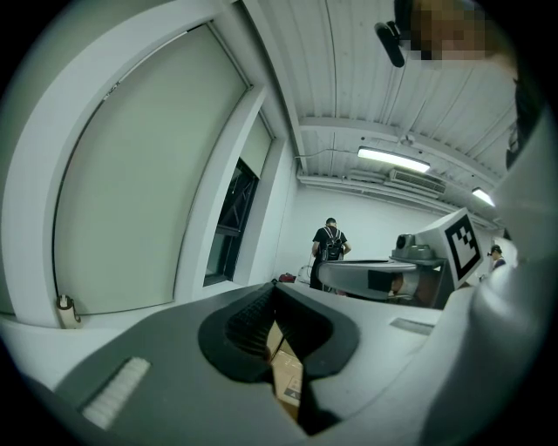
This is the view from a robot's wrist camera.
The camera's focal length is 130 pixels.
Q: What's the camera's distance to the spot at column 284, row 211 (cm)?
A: 238
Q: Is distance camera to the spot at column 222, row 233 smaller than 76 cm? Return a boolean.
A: false
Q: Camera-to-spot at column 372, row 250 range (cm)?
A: 250
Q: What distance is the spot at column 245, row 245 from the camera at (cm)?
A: 164
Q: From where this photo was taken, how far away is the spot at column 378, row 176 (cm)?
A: 229
